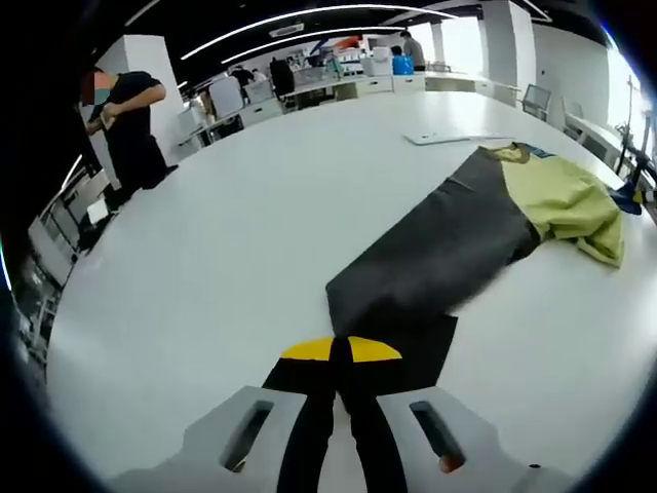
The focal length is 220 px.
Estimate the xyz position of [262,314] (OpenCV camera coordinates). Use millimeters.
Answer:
(-68, 63, 181)

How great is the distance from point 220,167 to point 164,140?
209.3 cm

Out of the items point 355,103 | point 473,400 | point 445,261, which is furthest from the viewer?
point 355,103

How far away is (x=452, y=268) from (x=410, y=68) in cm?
264.6

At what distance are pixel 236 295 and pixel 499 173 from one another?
0.387m

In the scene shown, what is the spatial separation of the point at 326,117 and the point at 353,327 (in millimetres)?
668

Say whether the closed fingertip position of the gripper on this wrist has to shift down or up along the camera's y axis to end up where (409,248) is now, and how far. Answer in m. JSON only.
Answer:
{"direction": "up", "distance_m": 0.047}

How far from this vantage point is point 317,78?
2585 millimetres

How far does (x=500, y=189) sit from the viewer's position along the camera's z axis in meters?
0.225

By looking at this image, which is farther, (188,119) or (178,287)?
(188,119)

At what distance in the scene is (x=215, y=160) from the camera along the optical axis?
594mm

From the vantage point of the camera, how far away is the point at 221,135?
207.7cm

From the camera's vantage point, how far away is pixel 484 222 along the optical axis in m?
0.191

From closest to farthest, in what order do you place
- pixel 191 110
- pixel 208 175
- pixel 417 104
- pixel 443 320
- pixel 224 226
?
pixel 443 320 → pixel 224 226 → pixel 208 175 → pixel 417 104 → pixel 191 110

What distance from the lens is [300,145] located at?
1.520 feet

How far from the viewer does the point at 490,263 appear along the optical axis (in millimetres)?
158

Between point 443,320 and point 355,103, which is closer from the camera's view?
point 443,320

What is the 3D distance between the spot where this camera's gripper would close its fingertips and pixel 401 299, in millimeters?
58

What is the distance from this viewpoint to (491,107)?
559 mm

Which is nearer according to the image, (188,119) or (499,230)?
(499,230)

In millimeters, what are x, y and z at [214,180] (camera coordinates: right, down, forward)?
(-304, -158, 456)

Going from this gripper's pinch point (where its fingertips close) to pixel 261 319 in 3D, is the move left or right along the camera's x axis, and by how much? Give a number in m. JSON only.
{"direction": "left", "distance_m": 0.066}

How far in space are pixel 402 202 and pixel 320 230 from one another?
4.00 inches

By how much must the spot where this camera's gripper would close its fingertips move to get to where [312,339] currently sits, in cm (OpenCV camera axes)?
(-1.7, 2.3, 3.3)

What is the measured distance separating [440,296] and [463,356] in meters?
0.051

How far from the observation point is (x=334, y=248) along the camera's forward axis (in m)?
0.219

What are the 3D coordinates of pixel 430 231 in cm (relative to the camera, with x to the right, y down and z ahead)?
(9.1, -1.3, 20.0)
